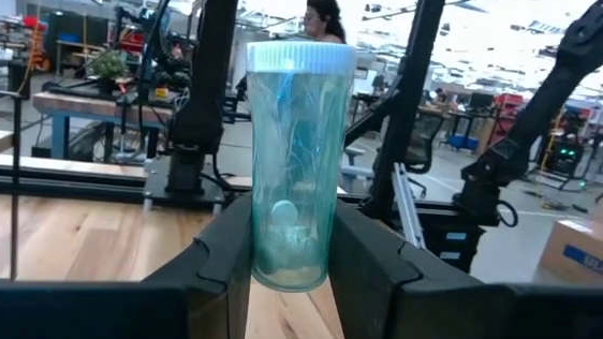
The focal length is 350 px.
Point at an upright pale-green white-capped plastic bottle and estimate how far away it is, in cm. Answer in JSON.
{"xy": [290, 162], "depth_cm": 8.6}
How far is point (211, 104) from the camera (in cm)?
53.1
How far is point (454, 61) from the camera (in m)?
4.527
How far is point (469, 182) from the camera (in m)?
0.729
